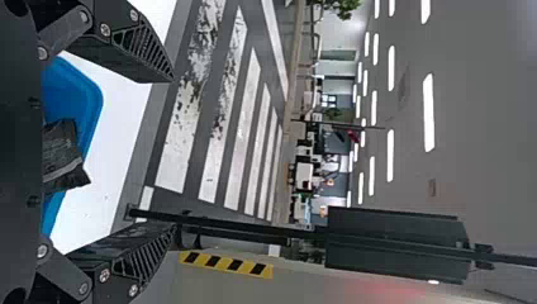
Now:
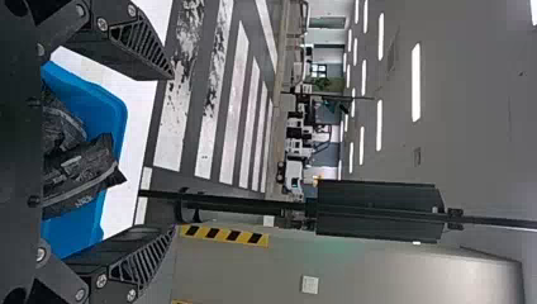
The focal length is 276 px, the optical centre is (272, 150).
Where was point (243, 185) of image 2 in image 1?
[249, 212]
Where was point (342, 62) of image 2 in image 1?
[352, 93]
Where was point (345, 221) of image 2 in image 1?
[357, 253]
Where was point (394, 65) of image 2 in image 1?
[405, 95]
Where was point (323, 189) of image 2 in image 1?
[334, 217]
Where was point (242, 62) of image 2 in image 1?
[253, 88]
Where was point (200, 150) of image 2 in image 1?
[206, 172]
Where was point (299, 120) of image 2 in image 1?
[308, 149]
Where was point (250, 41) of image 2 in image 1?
[261, 67]
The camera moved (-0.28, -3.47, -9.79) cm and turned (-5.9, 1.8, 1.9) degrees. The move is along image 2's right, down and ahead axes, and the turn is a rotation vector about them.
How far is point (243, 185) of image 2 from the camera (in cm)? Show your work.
Same point in image 1: (249, 212)
Lens distortion: small
Without the rotation = (249, 212) rotated by (5.9, -1.8, -1.9) degrees = (242, 184)
Disparity in x = 242 - 243 = -1 px, too small to triangulate
Depth ≈ 462.7 cm
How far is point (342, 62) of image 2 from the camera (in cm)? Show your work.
Same point in image 1: (352, 93)
Lens distortion: small
Without the rotation = (352, 93) rotated by (5.9, -1.8, -1.9) degrees = (342, 61)
Disparity in y = 61 - 62 = -1 px, too small to triangulate
Depth ≈ 947.2 cm
